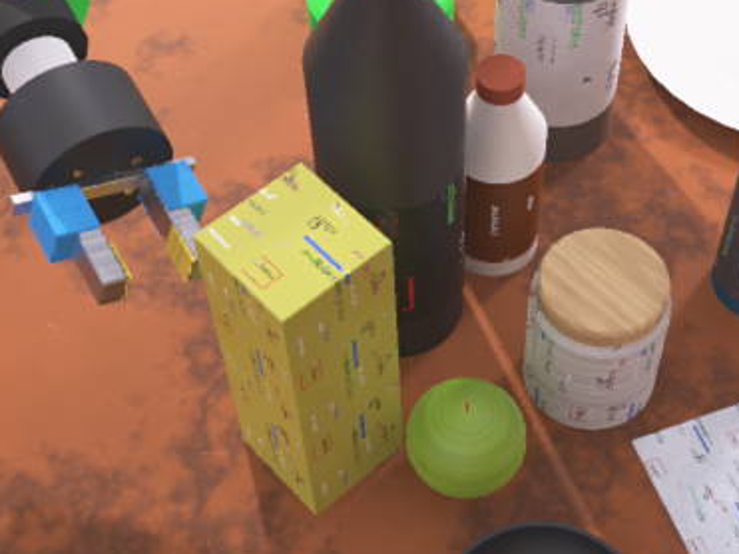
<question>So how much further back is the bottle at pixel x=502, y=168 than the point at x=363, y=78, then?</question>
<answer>139 mm.</answer>
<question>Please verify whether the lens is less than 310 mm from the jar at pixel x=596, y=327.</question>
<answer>No.</answer>
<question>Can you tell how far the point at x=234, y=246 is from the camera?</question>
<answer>674 mm.</answer>
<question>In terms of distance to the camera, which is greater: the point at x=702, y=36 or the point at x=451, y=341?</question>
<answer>The point at x=702, y=36.</answer>
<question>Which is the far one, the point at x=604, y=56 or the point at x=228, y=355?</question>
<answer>The point at x=604, y=56.</answer>
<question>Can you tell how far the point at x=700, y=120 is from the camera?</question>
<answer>988 mm.</answer>
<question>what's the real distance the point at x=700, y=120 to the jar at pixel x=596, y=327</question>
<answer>294 mm.</answer>
